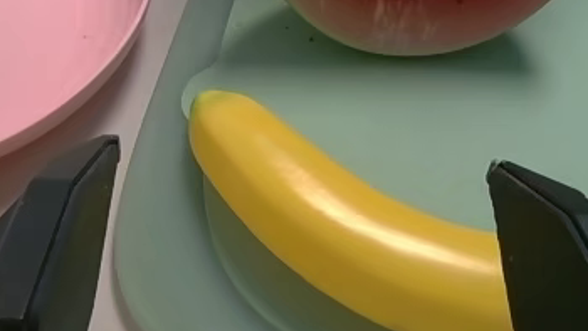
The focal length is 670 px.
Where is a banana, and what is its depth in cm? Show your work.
Pixel: (419, 273)
Opposite edges: (321, 289), (375, 190)
Size in the image = √((375 − 321)² + (289 − 190)²) = 113 px
True size ≈ 3.5 cm
Distance from the camera = focal length × true size ÷ size in the image = 670 × 3.5 ÷ 113 = 20.8 cm
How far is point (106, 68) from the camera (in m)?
0.259
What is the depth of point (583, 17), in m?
0.288
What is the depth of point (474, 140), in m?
0.255
